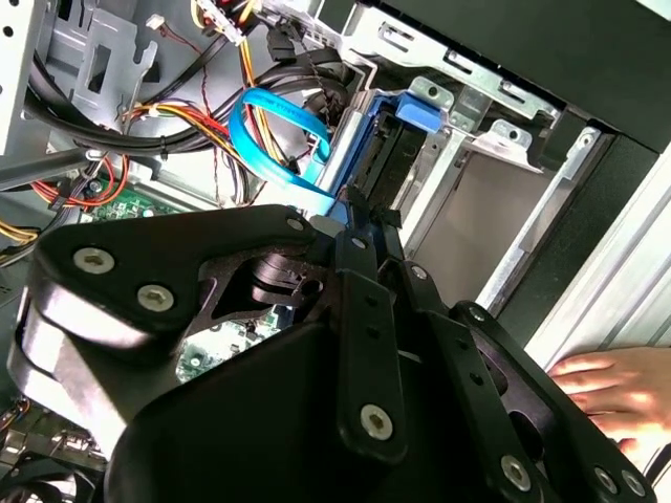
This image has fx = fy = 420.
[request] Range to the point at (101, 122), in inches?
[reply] Approximately 9.8 inches
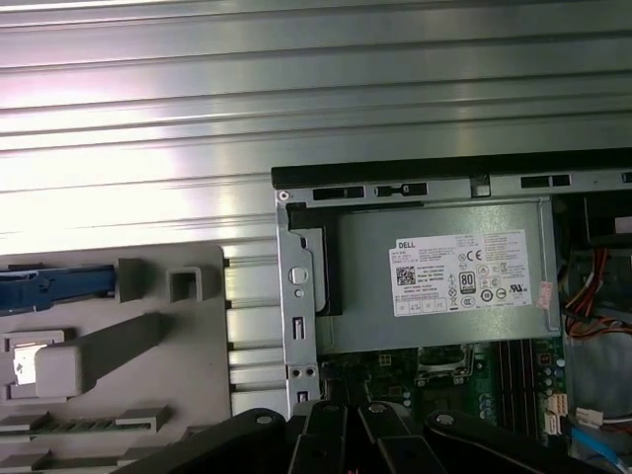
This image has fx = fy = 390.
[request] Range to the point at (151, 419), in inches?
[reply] Approximately 13.2 inches
